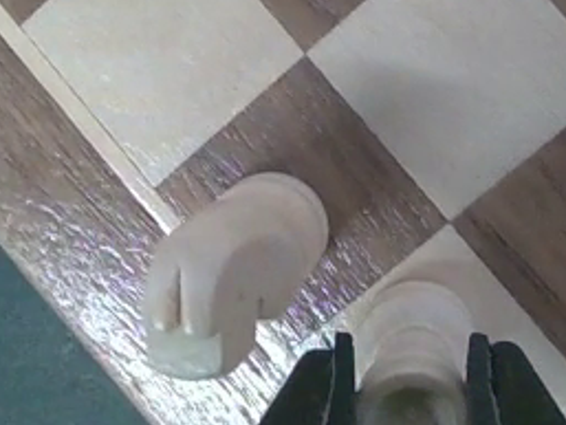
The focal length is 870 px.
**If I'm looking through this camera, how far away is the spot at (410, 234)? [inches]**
4.7in.

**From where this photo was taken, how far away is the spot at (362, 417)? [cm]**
It's roughly 9.0cm from the lens.

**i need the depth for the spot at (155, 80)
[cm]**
12.3cm or so.

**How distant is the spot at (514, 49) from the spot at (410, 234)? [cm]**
Roughly 2.9cm in a straight line.

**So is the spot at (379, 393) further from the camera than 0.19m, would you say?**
no

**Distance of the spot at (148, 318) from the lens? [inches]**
Its depth is about 3.5in.

